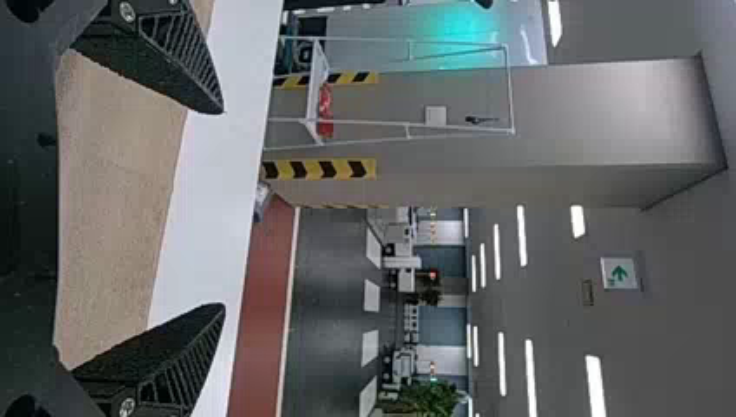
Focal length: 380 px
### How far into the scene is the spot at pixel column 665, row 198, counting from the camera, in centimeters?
It's 248.3 cm away.

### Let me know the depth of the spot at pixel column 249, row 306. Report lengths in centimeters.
Looks like 241.4 cm.

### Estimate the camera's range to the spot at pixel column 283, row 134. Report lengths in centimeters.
Looks like 240.6 cm.

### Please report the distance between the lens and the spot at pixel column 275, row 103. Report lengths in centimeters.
Looks like 250.5 cm.

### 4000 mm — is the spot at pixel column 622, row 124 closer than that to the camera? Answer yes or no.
yes

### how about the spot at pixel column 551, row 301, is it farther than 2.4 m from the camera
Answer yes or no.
yes

